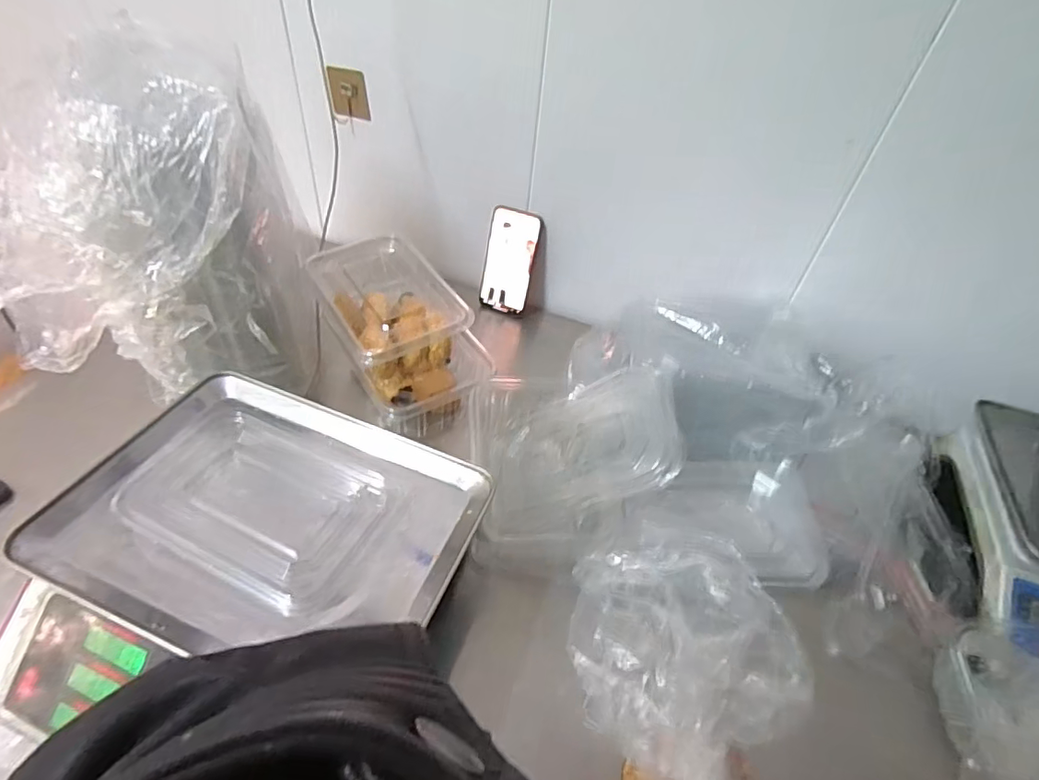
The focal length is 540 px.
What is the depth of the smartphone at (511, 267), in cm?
85.9
